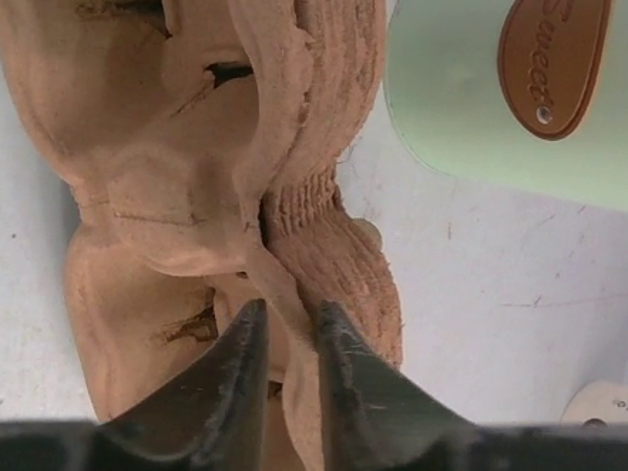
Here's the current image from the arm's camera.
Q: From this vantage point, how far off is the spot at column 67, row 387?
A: The range from the camera to the spot at column 67, row 387 is 22.6 centimeters.
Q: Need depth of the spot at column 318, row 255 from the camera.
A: The camera is separated from the spot at column 318, row 255 by 15.0 centimeters.
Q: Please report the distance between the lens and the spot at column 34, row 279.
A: In camera coordinates, the spot at column 34, row 279 has a depth of 21.1 centimeters.
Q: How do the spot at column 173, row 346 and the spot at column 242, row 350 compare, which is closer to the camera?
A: The nearer to the camera, of the spot at column 173, row 346 and the spot at column 242, row 350, is the spot at column 242, row 350.
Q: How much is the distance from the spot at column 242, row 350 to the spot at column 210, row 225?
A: Straight-line distance, the spot at column 242, row 350 to the spot at column 210, row 225: 5.0 centimeters.
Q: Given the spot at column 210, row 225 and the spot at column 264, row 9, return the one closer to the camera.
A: Depth-wise, of the spot at column 210, row 225 and the spot at column 264, row 9, the nearer is the spot at column 264, row 9.
